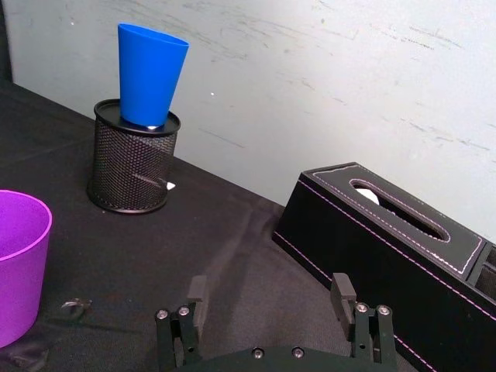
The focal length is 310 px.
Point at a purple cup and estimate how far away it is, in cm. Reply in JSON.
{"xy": [25, 216], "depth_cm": 18.9}
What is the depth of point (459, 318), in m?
0.244
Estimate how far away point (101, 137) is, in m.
0.291
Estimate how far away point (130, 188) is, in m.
0.312
